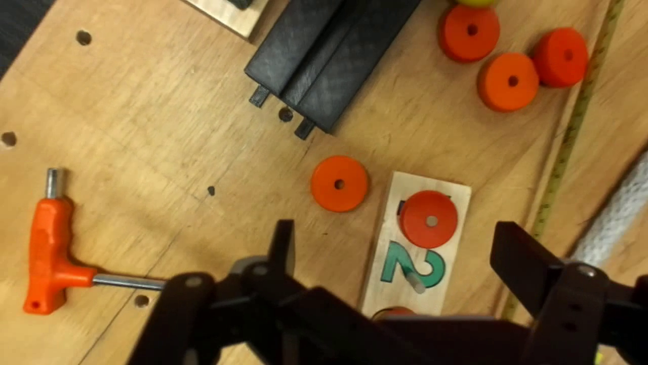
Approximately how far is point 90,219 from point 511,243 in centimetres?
24.6

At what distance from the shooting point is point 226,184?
24.5 centimetres

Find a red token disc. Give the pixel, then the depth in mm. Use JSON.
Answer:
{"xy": [428, 218], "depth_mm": 231}

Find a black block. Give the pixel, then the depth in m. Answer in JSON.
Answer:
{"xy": [329, 61], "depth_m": 0.225}

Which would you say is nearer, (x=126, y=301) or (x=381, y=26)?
(x=381, y=26)

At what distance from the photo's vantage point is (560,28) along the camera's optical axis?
0.752 feet

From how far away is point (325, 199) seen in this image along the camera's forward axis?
0.787ft

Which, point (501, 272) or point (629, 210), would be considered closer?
point (501, 272)

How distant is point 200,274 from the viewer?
11.0cm

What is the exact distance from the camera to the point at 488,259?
0.853 ft

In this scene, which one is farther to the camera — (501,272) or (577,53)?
(577,53)

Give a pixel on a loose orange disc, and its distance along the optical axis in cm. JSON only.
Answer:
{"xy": [340, 183], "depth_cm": 24.3}

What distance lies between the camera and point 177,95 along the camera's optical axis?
0.24 m

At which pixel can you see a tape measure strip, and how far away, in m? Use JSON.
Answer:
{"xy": [569, 136], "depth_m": 0.234}

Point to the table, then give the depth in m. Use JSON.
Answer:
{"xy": [152, 203], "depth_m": 0.244}

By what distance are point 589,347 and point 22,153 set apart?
29.8 centimetres

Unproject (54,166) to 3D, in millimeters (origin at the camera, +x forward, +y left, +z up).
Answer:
(237, 173, 12)

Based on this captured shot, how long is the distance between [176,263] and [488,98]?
231 millimetres

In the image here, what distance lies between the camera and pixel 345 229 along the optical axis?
9.93 inches

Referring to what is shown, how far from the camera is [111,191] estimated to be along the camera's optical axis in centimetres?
24.1

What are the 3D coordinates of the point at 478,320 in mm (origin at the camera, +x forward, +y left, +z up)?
(96, -39, -35)

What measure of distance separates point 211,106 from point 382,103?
111 mm
